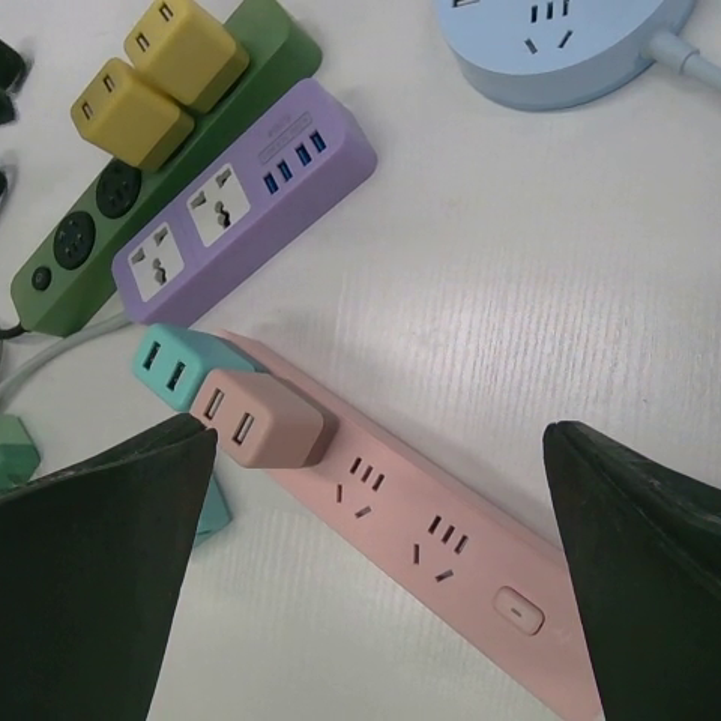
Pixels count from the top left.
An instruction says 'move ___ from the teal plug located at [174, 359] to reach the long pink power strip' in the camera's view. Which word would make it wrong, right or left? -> Left
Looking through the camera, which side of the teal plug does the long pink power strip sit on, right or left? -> Right
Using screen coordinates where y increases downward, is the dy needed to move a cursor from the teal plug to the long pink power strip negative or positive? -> Positive
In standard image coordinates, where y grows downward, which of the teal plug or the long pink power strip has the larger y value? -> The long pink power strip
